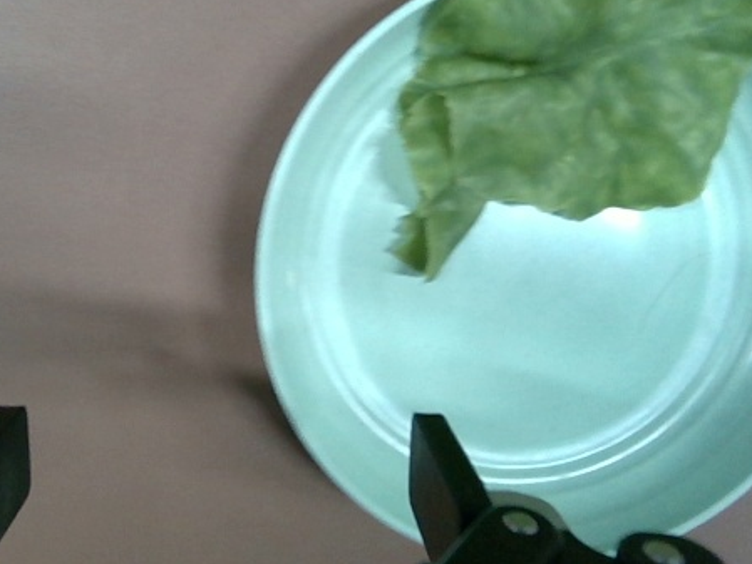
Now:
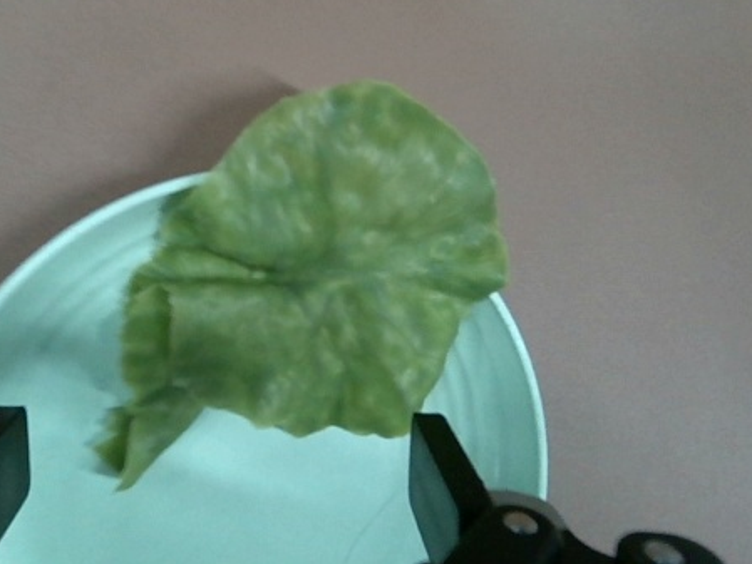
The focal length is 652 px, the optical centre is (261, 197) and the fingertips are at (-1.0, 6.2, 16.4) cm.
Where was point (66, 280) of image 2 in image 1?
[346, 106]
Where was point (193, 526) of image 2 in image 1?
[493, 309]
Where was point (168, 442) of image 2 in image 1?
[460, 237]
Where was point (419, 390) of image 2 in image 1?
[705, 153]
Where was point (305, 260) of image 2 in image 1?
[568, 45]
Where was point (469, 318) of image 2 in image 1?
[749, 76]
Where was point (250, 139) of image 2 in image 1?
out of view
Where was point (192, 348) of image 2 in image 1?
[472, 146]
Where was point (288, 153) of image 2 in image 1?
out of view
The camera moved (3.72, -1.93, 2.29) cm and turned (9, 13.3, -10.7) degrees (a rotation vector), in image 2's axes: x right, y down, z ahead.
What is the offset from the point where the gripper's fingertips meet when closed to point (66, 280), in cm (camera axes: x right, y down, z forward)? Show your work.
Match in image 1: (346, 106)
Lens distortion: small
Corrected for the turn = (346, 106) rotated by (-9, -13.3, 10.7) degrees = (200, 212)
Disparity in x = 200 - 66 = 134 px
Pixels from centre = 200 - 261 = -61 px
Depth = (focal length * move right - pixels from centre * move ahead) / disparity = (652 * 3.72 - (-61) * 2.29) / 134 = (2425.44 - (-139.69)) / 134 = 2565.13 / 134 = 19.1 cm
Right of the camera = (x - centre x) * depth / focal length = (66 - 261) * 19.1 / 652 = -5.7 cm
Down from the camera = (y - centre y) * depth / focal length = (280 - 197) * 19.1 / 652 = 2.4 cm
Offset = (right, down, depth) - fingertips = (-5.7, 2.4, 19.1) - (-1.0, 6.2, 16.4) = (-4.7, -3.8, 2.7) cm
Between the fingers? no
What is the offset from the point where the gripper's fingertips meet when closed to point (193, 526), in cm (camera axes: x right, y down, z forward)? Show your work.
Match in image 1: (493, 309)
Lens distortion: small
Corrected for the turn = (493, 309) rotated by (-9, -13.3, 10.7) degrees = (306, 437)
Disparity in x = 306 - 193 = 113 px
Pixels from centre = 306 - 261 = 45 px
Depth = (focal length * move right - pixels from centre * move ahead) / disparity = (652 * 3.72 - 45 * 2.29) / 113 = (2425.44 - 103.05) / 113 = 2322.39 / 113 = 20.6 cm
Right of the camera = (x - centre x) * depth / focal length = (193 - 261) * 20.6 / 652 = -2.1 cm
Down from the camera = (y - centre y) * depth / focal length = (526 - 197) * 20.6 / 652 = 10.4 cm
Offset = (right, down, depth) - fingertips = (-2.1, 10.4, 20.6) - (-1.0, 6.2, 16.4) = (-1.1, 4.2, 4.2) cm
Between the fingers? no
